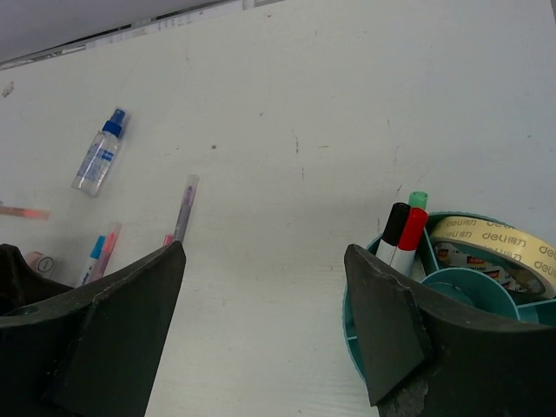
camera-to-pixel <128, 300> distance: 96mm.
3D distance between pixel <128, 300> and pixel <17, 180>: 591mm.
pixel <196, 133> observed depth: 457mm.
pixel <479, 222> camera depth: 219mm.
distance between pixel <453, 319> and pixel <398, 346>: 22mm.
pixel <241, 195> depth from viewpoint: 409mm.
pixel <398, 346> z distance from camera: 87mm.
